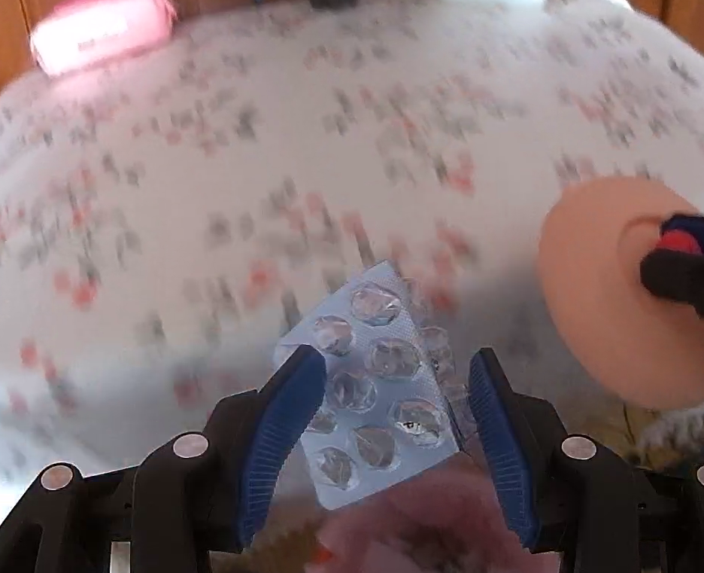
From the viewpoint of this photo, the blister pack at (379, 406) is 120 mm away.
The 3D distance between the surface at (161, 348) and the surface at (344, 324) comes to 97 mm.
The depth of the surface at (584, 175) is 242 mm.
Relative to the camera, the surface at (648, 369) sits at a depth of 121 mm.
